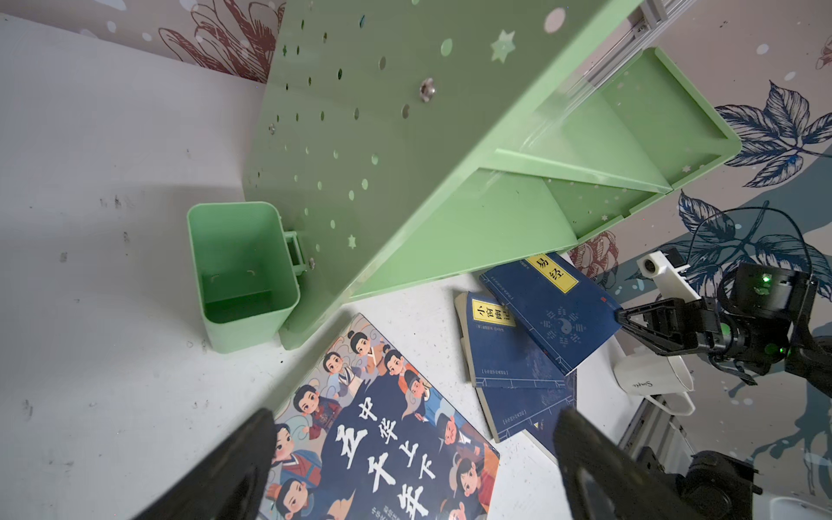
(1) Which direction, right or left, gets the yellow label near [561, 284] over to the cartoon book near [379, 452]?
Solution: Left
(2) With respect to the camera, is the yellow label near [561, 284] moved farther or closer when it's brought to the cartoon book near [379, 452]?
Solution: Closer
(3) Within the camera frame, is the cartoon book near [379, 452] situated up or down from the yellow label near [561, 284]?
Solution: Down
